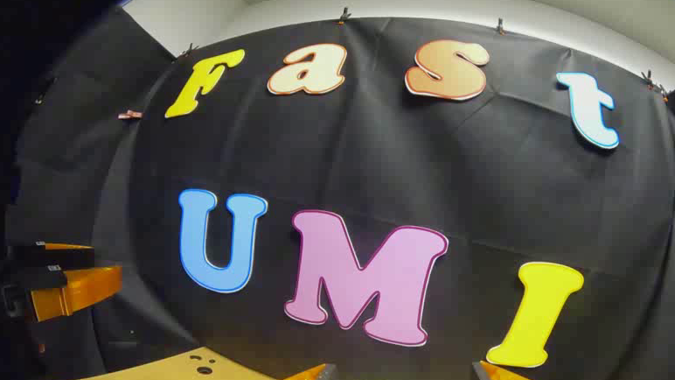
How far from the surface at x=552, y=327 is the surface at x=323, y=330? 542 millimetres
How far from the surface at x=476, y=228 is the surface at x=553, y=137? 303 millimetres
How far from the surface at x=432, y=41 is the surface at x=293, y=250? 710 millimetres
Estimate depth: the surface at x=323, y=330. 614 millimetres
